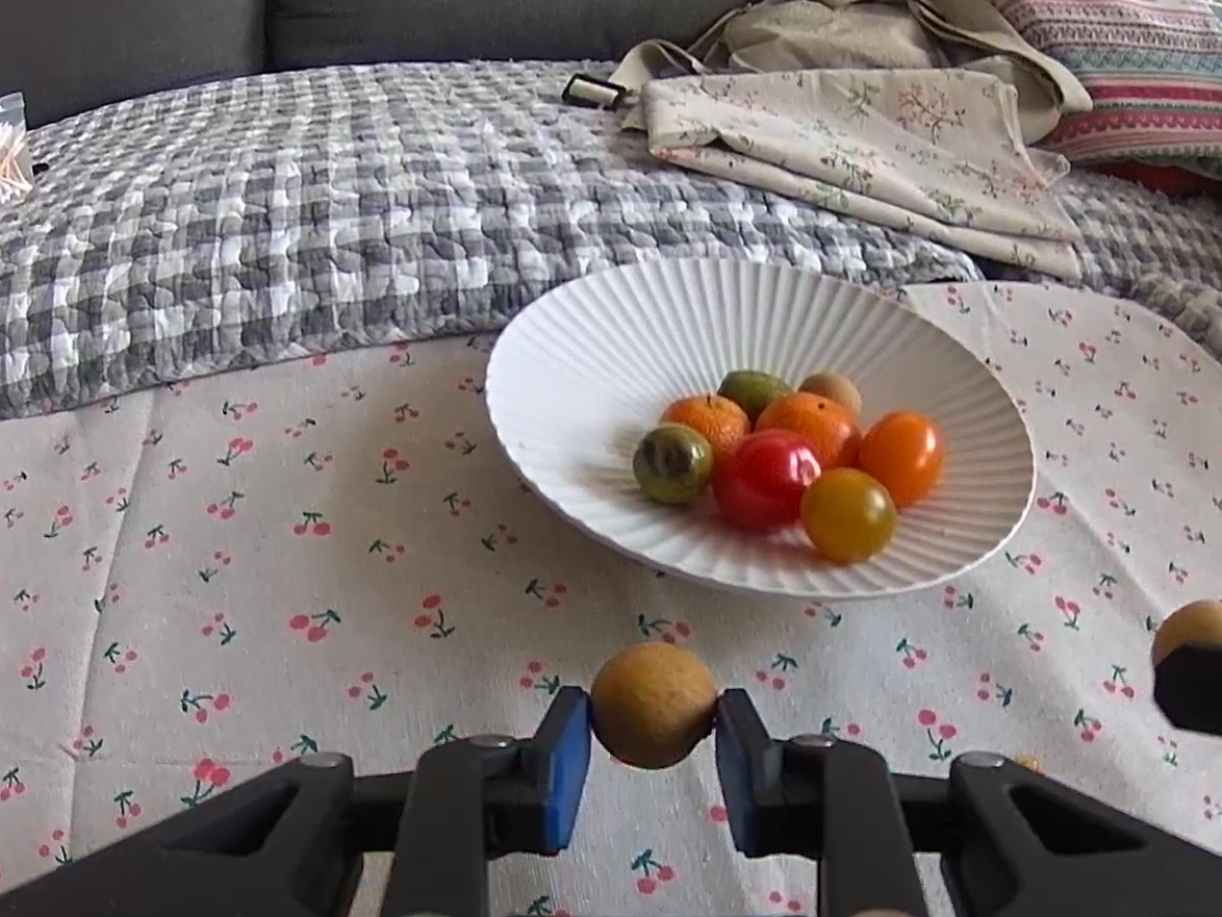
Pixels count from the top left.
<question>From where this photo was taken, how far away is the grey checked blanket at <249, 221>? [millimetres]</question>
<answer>Roughly 337 mm from the viewpoint.</answer>
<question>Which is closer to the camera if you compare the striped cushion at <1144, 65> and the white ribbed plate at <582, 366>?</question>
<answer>The white ribbed plate is closer.</answer>
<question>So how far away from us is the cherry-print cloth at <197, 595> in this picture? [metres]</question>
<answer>Roughly 0.24 m from the viewpoint.</answer>
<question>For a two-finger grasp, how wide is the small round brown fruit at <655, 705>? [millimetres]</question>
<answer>Something like 25 mm.</answer>
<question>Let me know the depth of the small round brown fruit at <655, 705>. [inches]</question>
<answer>6 in from the camera.</answer>
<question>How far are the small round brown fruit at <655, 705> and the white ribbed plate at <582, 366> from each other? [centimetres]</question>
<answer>About 20 cm, straight-line.</answer>
